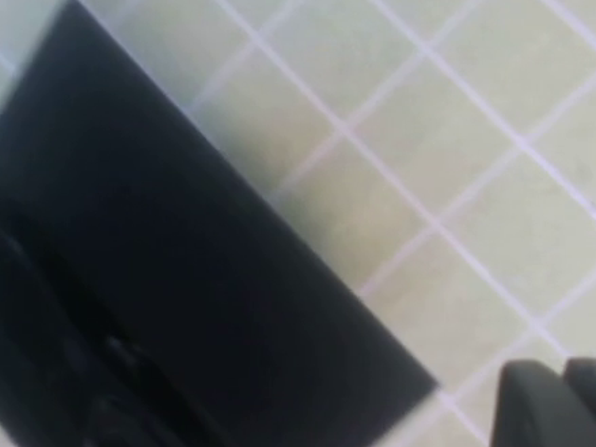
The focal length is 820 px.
From the lens, the surface at [174, 443] is about two hundred seventy-seven millimetres away.
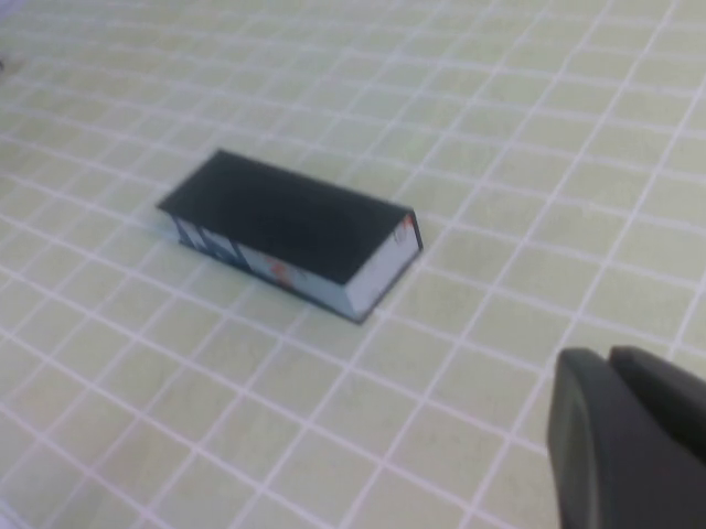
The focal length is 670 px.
From the lens, the surface at [573, 18] is about five hundred ninety-seven millimetres away.
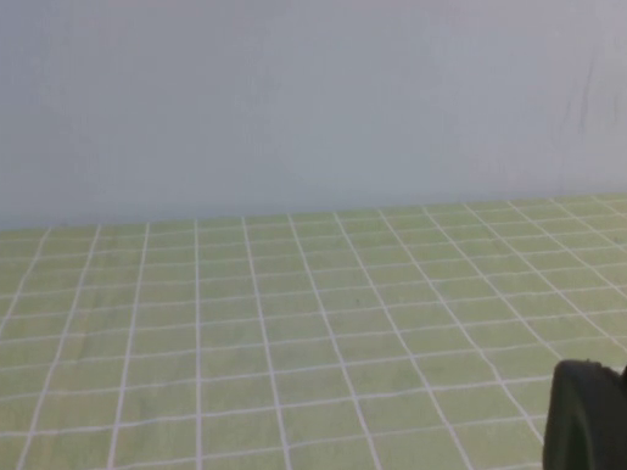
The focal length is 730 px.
From the lens, the surface at [22, 143] is about seven hundred thirty millimetres away.
